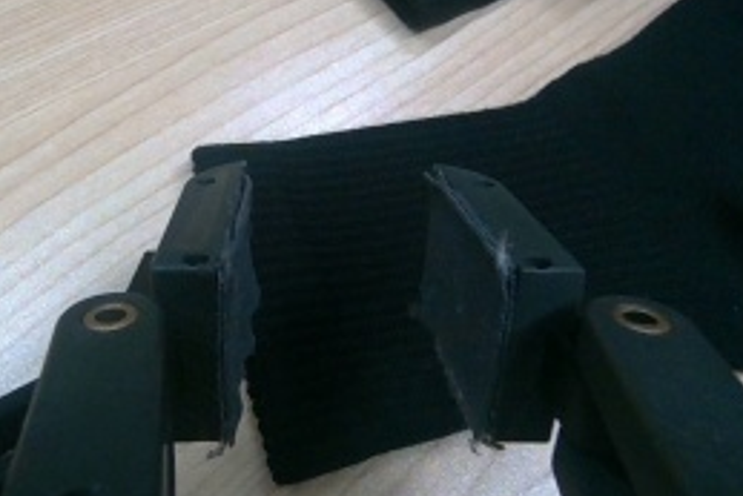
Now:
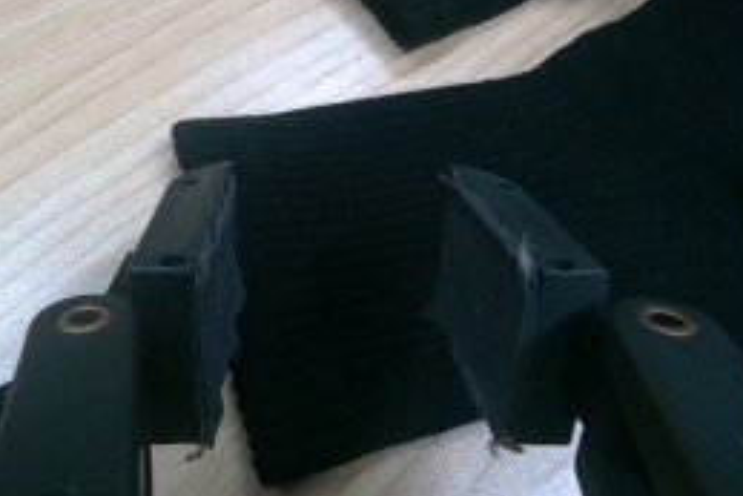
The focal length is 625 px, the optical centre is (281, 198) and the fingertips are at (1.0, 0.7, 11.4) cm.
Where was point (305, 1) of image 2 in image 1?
[317, 33]
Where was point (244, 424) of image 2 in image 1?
[259, 427]
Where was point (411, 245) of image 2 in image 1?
[414, 262]
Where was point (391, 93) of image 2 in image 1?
[395, 121]
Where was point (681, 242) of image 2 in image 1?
[667, 261]
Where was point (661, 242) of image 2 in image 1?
[648, 260]
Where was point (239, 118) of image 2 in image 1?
[254, 144]
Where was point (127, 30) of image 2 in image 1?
[150, 60]
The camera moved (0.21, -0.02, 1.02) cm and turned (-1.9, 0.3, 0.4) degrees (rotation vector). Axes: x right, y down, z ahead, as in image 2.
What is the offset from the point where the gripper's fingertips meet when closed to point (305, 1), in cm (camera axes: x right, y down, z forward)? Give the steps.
Same point in image 1: (317, 33)
Lens distortion: small
Corrected for the turn = (317, 33) rotated by (1.9, -0.3, -0.4) degrees = (313, 10)
Parallax in y = 10 - 1 = 9 px, too small to triangulate
Depth ≈ 16.9 cm
Right of the camera = (x - centre x) · depth / focal length = (305 - 281) · 16.9 / 625 = 0.6 cm
Down from the camera = (y - centre y) · depth / focal length = (1 - 198) · 16.9 / 625 = -5.3 cm
Offset = (right, down, depth) - fingertips = (0.6, -5.3, 16.9) - (1.0, 0.7, 11.4) = (-0.4, -6.0, 5.5) cm
Between the fingers? no
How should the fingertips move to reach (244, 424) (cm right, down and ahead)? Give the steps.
Same point in image 1: (259, 427)
Lens distortion: small
Corrected for the turn = (259, 427) rotated by (1.9, -0.3, -0.4) degrees = (258, 404)
Parallax in y = 404 - 424 = -20 px
Pixels from centre = 404 - 198 = 206 px
Depth = (focal length · move down - pixels from centre · move ahead) / parallax = (625 · (-0.02) - 206 · 1.02) / (-20) = (-12.5 - 210.12) / (-20) = -222.62 / (-20) = 11.1 cm
Right of the camera = (x - centre x) · depth / focal length = (244 - 281) · 11.1 / 625 = -0.7 cm
Down from the camera = (y - centre y) · depth / focal length = (424 - 198) · 11.1 / 625 = 4.0 cm
Offset = (right, down, depth) - fingertips = (-0.7, 4.0, 11.1) - (1.0, 0.7, 11.4) = (-1.7, 3.3, -0.3) cm
Between the fingers? no
